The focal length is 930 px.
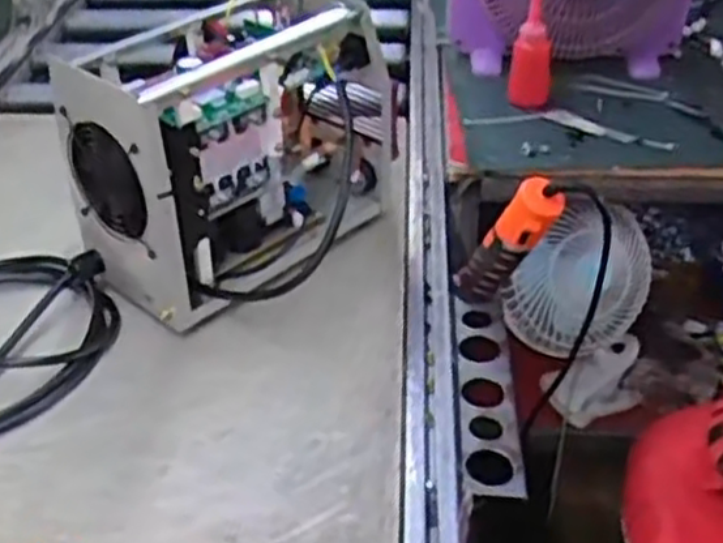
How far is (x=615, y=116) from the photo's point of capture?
1132 millimetres

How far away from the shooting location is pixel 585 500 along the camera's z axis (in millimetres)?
1362

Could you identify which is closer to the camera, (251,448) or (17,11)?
(251,448)

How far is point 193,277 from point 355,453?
9.37 inches

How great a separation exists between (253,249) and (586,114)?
48.8 centimetres

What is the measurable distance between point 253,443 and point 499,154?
49.0cm

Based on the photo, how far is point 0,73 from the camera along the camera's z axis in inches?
57.06

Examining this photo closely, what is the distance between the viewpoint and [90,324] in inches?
34.20

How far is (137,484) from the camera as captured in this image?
72.3 cm

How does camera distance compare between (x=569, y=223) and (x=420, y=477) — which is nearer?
(x=420, y=477)

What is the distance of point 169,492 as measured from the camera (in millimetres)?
713

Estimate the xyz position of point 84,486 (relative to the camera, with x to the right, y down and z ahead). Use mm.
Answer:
(-217, 168, 723)

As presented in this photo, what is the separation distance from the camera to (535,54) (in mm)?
1144

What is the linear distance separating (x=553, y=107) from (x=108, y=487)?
0.735 meters

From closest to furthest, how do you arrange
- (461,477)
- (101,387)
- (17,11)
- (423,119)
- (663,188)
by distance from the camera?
(461,477), (101,387), (663,188), (423,119), (17,11)

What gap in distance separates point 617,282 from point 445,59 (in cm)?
39.5

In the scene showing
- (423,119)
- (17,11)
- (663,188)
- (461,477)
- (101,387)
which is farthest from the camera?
(17,11)

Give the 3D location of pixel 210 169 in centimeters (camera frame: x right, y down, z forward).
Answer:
(-13.6, -9.3, 83.6)

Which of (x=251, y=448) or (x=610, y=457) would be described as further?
(x=610, y=457)

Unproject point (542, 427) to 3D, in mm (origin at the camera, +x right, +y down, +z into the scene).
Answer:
(252, 217, 1296)

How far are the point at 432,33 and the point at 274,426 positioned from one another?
2.782 ft

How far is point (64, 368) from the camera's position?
0.823 meters

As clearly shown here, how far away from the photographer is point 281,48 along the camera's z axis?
84.0 centimetres
